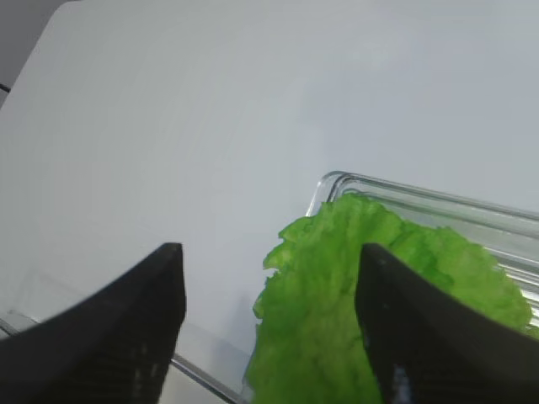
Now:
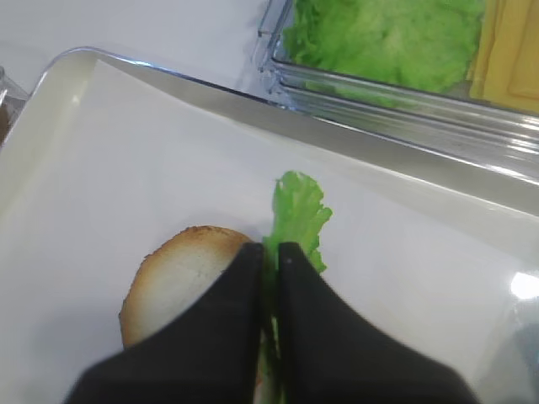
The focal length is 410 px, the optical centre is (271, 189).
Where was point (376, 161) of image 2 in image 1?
out of view
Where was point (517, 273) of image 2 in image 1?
out of view
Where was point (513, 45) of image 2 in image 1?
out of view
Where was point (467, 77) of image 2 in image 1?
out of view
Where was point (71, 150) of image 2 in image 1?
out of view
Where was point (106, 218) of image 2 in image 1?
out of view
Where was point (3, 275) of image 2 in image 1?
out of view
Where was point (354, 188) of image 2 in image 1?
out of view
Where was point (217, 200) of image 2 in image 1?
out of view
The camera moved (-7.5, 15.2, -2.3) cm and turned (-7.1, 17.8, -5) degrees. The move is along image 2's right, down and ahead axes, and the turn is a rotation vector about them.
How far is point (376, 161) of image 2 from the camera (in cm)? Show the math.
In image 1: out of view, so can't triangulate
Depth by eye ~ 25.1 cm
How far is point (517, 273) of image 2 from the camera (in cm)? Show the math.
In image 1: out of view, so can't triangulate
Depth by eye ~ 22.3 cm
